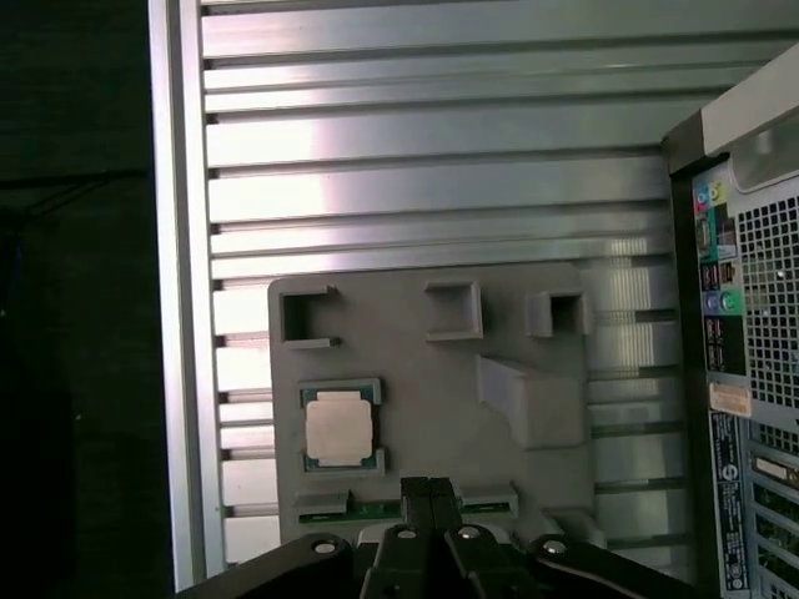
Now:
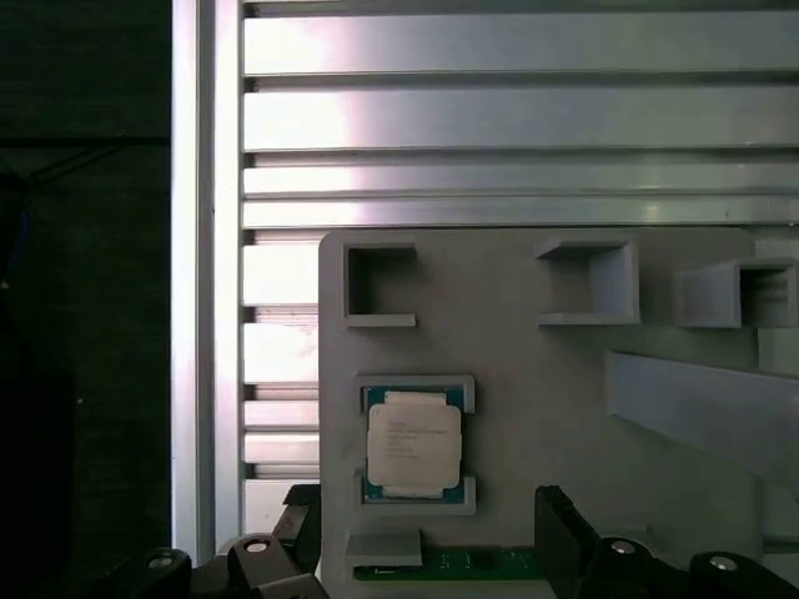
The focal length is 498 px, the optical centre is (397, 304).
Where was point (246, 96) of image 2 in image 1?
[210, 182]
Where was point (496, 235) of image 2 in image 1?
[394, 276]
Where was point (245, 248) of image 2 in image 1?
[214, 293]
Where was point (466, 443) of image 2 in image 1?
[379, 426]
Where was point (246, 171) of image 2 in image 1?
[213, 237]
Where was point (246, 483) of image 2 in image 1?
[223, 464]
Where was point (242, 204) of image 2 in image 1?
[211, 261]
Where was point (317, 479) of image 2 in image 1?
[274, 458]
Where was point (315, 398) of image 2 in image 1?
[270, 400]
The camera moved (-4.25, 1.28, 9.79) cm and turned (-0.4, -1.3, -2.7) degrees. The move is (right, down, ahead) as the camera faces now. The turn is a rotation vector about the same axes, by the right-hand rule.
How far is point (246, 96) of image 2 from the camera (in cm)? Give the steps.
Same point in image 1: (210, 182)
Lens distortion: small
Without the rotation = (210, 182) rotated by (0.4, 1.3, 2.7) degrees = (228, 171)
Disparity in y = 171 - 96 = 75 px
Pixels from centre = 171 - 304 = -133 px
Depth = (focal length * move down - pixels from centre * move ahead) / disparity = (498 * 1.28 - (-133) * 9.79) / 75 = (637.44 - (-1302.07)) / 75 = 1939.51 / 75 = 25.9 cm
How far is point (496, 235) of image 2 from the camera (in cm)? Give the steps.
Same point in image 1: (394, 276)
Lens distortion: small
Without the rotation = (394, 276) rotated by (0.4, 1.3, 2.7) degrees = (407, 273)
Disparity in x = 407 - 496 = -89 px
Pixels from centre = 407 - 397 = 10 px
Depth = (focal length * move right - pixels from centre * move ahead) / disparity = (498 * (-4.25) - 10 * 9.79) / (-89) = (-2116.5 - 97.9) / (-89) = -2214.4 / (-89) = 24.9 cm
